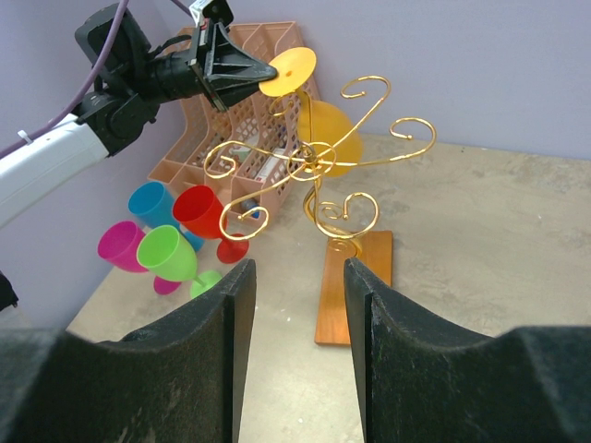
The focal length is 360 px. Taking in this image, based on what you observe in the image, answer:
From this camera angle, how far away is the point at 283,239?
75.2 cm

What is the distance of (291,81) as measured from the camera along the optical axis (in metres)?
0.415

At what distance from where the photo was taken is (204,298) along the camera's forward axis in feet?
0.328

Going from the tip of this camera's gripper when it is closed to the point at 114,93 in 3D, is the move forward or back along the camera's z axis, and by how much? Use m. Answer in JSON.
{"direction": "forward", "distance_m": 0.300}

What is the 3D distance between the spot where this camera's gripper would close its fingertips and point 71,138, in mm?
397

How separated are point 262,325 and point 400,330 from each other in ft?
2.000

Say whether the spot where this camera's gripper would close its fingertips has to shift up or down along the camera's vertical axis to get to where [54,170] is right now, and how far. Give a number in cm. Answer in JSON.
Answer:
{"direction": "up", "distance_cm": 8.1}

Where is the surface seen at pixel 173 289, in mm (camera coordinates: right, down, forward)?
(-272, 133, 764)

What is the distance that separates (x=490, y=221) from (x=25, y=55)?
0.889 m

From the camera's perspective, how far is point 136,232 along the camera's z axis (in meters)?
0.655

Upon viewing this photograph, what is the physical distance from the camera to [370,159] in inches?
31.56

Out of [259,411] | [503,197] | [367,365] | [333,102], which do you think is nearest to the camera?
[367,365]

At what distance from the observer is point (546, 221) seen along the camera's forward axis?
604 millimetres

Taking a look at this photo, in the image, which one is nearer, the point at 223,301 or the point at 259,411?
the point at 223,301

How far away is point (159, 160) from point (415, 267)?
0.697 m

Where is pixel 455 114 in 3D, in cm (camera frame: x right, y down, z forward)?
(30.1, -21.8, 70.3)

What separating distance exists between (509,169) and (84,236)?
914mm

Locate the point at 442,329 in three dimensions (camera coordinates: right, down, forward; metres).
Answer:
(0.030, 0.022, 0.077)

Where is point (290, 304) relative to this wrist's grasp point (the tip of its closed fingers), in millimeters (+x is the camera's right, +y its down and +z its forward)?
(-19, 126, 514)

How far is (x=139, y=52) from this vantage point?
44.1cm

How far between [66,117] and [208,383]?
0.482 meters

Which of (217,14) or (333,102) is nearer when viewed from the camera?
(217,14)

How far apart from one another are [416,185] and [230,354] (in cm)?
69.0

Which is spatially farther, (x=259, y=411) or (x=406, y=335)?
(x=259, y=411)

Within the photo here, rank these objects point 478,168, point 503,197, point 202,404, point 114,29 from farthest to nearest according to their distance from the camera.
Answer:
point 478,168, point 503,197, point 114,29, point 202,404

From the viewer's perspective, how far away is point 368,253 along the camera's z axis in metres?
0.650

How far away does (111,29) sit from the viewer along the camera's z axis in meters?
0.404
